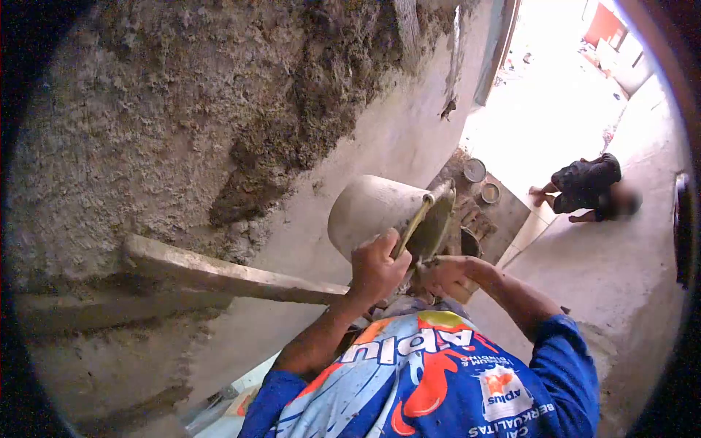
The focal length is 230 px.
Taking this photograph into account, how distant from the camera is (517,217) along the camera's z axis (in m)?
1.747

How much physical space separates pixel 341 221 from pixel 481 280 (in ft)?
0.999

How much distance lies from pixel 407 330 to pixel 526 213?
2.188 metres

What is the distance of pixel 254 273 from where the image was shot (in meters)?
0.437

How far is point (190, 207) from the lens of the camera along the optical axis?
0.327 metres

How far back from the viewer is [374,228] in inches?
15.16

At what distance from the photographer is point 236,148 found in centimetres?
33.5

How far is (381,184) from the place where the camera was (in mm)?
437

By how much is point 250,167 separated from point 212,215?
12.5 cm

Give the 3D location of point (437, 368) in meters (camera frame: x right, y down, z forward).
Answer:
(0.105, 0.161, 0.212)

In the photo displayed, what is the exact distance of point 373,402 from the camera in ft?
0.607

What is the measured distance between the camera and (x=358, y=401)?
191mm

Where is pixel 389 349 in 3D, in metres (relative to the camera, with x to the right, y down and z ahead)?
(0.061, 0.176, 0.298)

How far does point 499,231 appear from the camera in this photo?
1884 millimetres

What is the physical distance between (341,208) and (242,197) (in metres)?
0.206

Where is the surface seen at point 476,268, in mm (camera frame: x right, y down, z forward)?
(245, 71, 375)
